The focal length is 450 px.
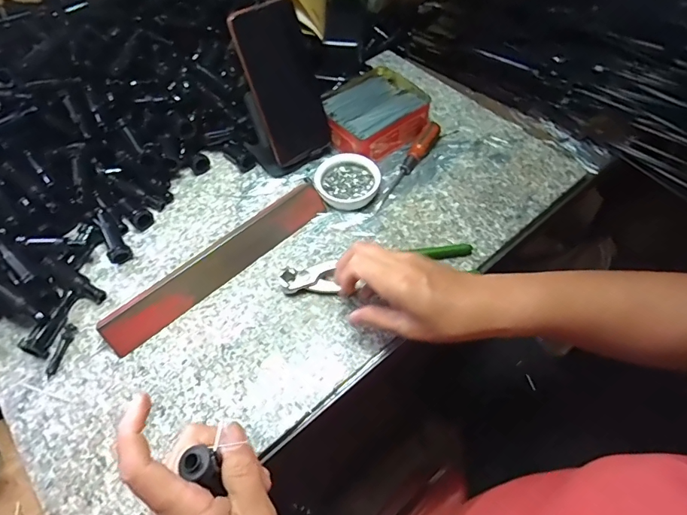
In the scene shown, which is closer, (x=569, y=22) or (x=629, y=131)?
(x=629, y=131)

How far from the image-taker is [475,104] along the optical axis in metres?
0.625

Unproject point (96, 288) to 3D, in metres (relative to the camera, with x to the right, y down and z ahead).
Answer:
(-0.256, 0.032, 0.463)

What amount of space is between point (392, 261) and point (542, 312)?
0.125 meters

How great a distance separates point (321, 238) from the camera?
1.637 feet

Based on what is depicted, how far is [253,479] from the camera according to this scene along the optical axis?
264 mm

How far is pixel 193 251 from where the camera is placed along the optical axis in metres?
0.493

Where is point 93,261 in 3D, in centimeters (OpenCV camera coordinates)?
(-27.5, 0.4, 49.1)

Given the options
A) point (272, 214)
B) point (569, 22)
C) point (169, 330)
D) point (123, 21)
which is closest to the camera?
point (169, 330)

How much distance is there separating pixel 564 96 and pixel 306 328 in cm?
49.7

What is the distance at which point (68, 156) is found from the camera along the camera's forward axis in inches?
20.22

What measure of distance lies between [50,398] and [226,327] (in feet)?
0.541

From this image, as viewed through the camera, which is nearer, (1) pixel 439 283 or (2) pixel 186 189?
(1) pixel 439 283

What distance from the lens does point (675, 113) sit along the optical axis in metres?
0.556

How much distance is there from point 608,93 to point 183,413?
0.645m

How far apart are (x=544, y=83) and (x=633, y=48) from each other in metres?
0.111

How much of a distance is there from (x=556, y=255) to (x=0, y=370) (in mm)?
864

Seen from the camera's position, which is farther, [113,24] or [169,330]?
[113,24]

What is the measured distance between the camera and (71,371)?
42.0 centimetres

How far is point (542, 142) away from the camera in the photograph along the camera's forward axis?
595mm

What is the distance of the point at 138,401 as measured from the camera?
0.253 m

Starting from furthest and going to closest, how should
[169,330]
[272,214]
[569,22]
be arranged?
1. [569,22]
2. [272,214]
3. [169,330]

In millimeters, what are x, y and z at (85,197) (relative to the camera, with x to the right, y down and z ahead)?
(-293, -69, 505)
